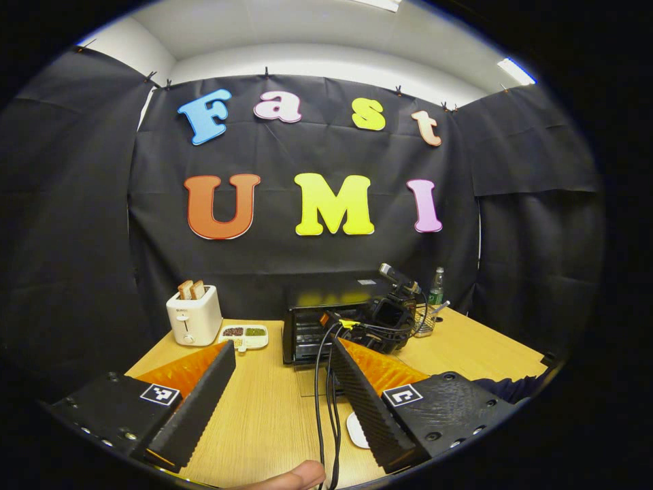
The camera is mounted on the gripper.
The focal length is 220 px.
the depth at the white toaster located at (193, 317), in cm?
48.4 centimeters.
the depth at the wooden table located at (270, 408), in cm?
30.5 centimeters.
the depth at the white divided dish located at (243, 335), in cm?
58.2 centimeters.
the depth at the green bottle located at (435, 289), in cm?
81.9 centimeters.
the depth at the surface at (283, 109), in cm?
85.0 centimeters.
the depth at the surface at (132, 322), in cm?
59.1 centimeters.
What's the camera depth reading for the surface at (152, 173), in cm?
67.9 centimeters.
